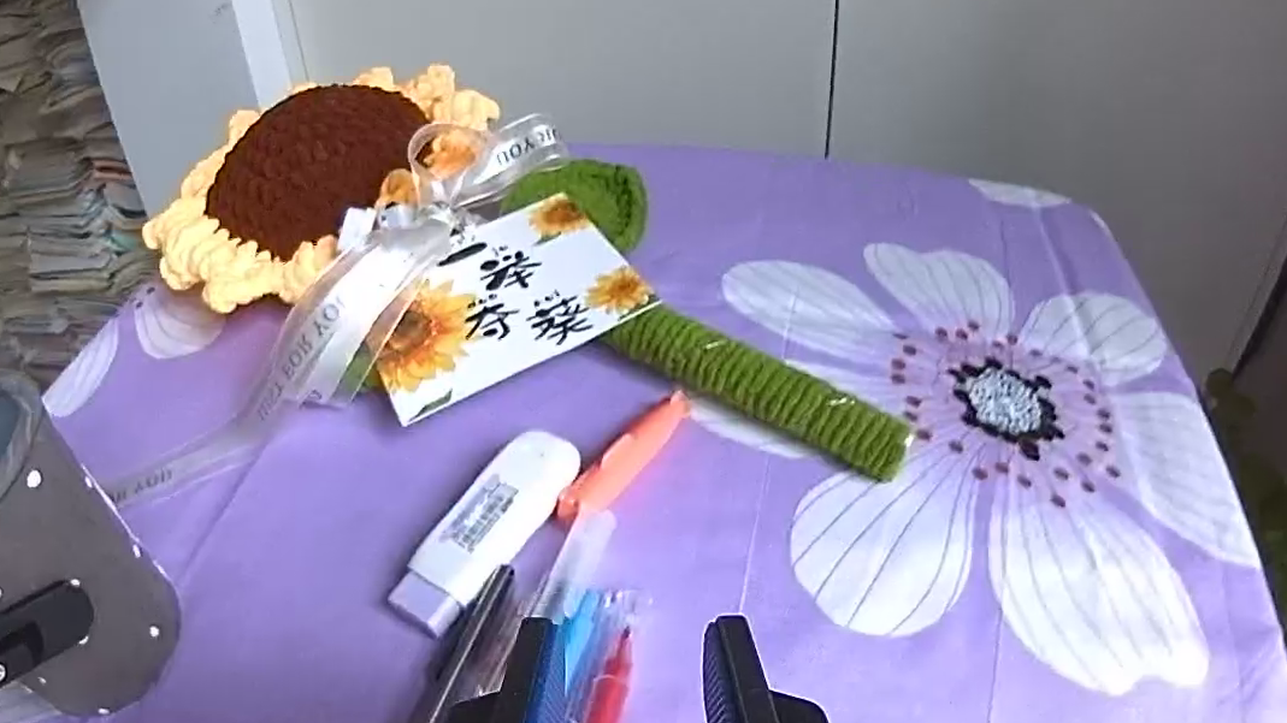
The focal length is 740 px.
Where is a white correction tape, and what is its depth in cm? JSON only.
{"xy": [484, 527], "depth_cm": 22.6}
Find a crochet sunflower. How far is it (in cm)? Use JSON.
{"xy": [303, 178], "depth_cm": 31.9}
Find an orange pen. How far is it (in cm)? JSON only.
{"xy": [623, 455], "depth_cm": 25.1}
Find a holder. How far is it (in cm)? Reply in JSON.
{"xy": [58, 566], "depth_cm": 16.0}
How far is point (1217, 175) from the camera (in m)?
0.527
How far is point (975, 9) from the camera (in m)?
0.498
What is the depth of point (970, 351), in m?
0.297
